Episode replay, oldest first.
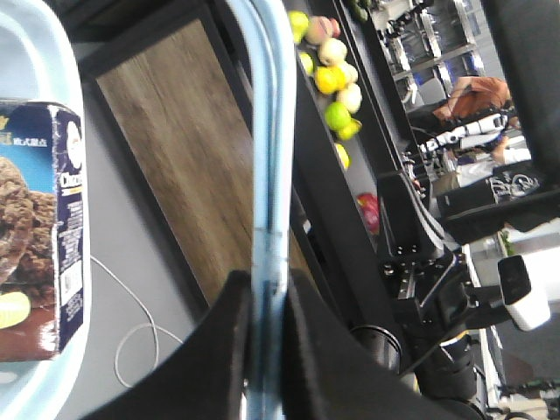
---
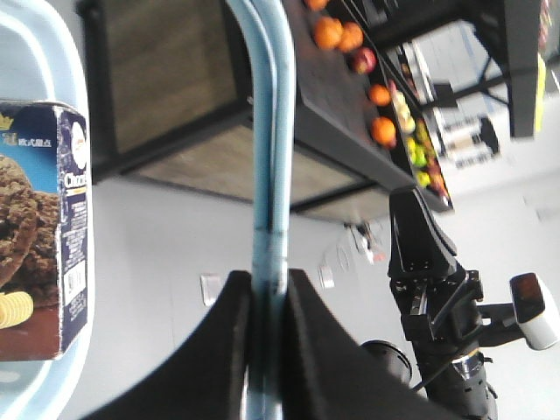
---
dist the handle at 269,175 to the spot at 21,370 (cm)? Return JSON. {"result_cm": 19.4}
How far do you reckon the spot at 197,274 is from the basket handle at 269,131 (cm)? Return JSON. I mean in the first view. {"result_cm": 137.5}
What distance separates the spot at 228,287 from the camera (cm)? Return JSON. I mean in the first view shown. {"result_cm": 10.3}
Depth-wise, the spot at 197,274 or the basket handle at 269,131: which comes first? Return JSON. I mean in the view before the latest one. {"result": "basket handle at 269,131"}
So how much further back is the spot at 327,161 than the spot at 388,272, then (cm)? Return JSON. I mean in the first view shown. {"result_cm": 70.1}
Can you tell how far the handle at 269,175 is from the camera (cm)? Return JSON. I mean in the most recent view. {"result_cm": 10.4}
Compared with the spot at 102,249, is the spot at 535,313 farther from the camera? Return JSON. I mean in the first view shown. {"result": false}
